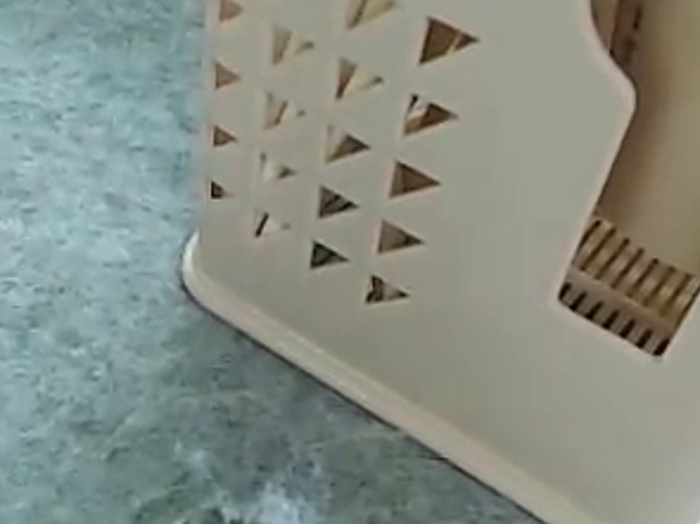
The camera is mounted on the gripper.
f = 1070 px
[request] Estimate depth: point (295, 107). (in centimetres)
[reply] 21.6 centimetres.
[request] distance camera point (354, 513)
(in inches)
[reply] 9.1 inches.
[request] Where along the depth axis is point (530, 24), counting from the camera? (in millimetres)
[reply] 176 millimetres.
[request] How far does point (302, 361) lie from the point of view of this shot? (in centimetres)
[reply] 25.5 centimetres.
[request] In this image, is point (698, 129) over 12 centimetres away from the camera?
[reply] Yes.
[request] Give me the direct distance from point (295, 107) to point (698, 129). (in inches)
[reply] 3.1 inches.
